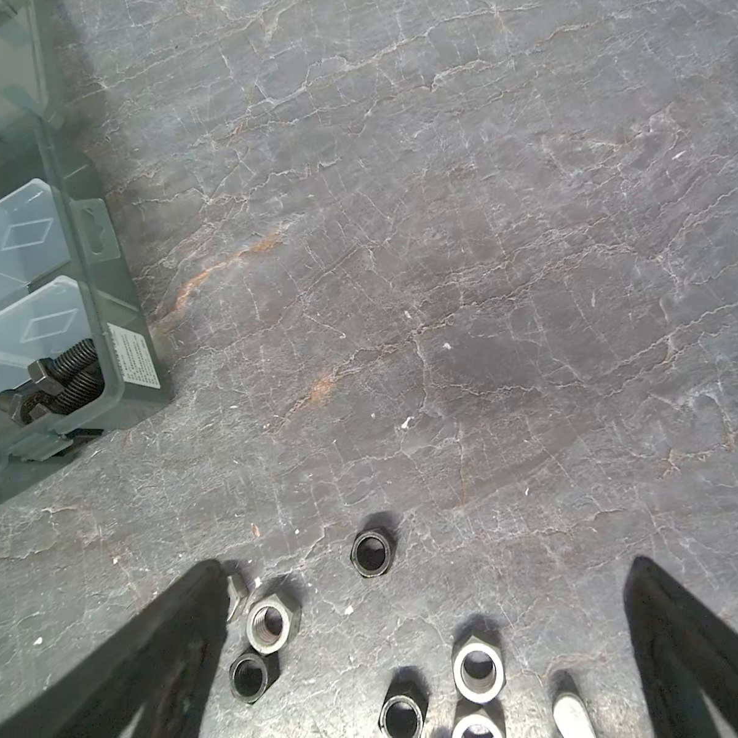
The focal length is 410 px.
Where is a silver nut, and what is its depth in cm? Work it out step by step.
Position in the image: (273, 616)
Edges: (245, 623), (299, 623)
Size in the image = 299 - 245 = 54 px
Physical size ≈ 2.7 cm
Depth = focal length * physical size / size in the image = 410 * 2.7 / 54 = 20.5 cm
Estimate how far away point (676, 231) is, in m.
0.237
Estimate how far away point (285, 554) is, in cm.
22.6
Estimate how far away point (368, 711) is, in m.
0.204
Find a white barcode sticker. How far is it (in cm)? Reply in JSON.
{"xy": [138, 372], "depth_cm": 23.1}
